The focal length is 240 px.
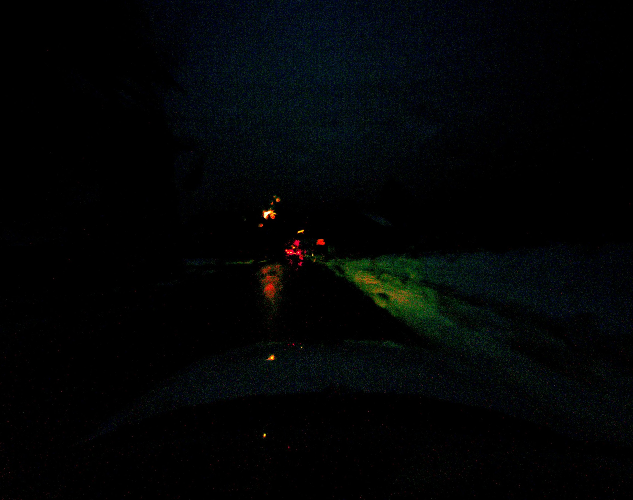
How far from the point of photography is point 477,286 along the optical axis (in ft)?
24.5

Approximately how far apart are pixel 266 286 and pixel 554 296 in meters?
8.97

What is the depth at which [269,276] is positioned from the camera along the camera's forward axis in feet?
44.9

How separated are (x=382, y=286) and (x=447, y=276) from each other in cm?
345

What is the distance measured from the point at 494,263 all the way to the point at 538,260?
2.38m

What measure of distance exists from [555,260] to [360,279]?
11.2 meters

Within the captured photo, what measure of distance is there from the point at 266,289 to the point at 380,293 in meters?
4.20

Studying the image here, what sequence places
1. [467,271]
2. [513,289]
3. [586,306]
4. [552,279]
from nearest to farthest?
[586,306]
[513,289]
[552,279]
[467,271]

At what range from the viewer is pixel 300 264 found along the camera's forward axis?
2322 centimetres

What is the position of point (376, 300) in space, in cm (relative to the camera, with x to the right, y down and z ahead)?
(163, 149, 688)

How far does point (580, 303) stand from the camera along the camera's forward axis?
16.0 ft

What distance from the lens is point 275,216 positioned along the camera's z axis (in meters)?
53.0

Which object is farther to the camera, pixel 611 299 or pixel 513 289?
pixel 513 289

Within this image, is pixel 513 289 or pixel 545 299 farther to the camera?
pixel 513 289

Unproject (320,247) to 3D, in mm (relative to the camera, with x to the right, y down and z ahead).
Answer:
(-103, -92, 31149)

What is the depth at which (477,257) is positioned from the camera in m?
16.8

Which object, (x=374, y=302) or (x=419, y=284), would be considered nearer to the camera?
(x=374, y=302)

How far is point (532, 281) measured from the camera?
7.55 metres

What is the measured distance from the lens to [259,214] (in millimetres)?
50078

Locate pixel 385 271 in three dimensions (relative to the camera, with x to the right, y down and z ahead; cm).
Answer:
(354, 123, 1308)

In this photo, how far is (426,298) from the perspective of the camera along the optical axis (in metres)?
6.17

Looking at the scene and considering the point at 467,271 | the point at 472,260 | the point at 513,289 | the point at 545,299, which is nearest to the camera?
the point at 545,299

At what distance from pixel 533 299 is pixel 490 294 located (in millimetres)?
956
